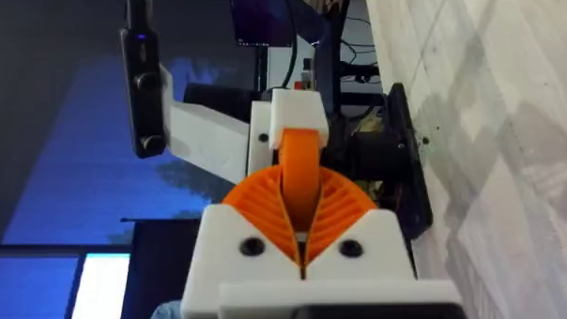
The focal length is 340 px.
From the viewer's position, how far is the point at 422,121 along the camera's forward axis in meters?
0.396

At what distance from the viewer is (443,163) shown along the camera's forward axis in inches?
13.63

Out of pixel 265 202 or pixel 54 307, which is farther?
pixel 54 307

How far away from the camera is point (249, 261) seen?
13.1cm

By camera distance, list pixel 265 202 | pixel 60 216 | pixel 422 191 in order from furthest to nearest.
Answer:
pixel 60 216 → pixel 422 191 → pixel 265 202

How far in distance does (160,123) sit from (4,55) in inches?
135.39

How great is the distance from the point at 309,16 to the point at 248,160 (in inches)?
27.94

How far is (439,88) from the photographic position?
14.09 inches

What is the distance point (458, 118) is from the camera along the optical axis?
0.320m

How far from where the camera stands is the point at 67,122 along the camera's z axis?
2.664 m

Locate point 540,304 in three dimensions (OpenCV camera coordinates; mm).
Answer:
(165, 93, 217)

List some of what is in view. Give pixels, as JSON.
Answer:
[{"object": "white holder", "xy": [294, 110]}]

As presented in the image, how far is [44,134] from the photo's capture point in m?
2.615

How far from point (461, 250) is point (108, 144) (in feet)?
9.003

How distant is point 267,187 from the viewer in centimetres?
17.4

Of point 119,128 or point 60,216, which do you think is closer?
point 60,216

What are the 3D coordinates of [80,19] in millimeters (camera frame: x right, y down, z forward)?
(-1793, -1242, 3059)

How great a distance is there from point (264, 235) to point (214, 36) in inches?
118.41
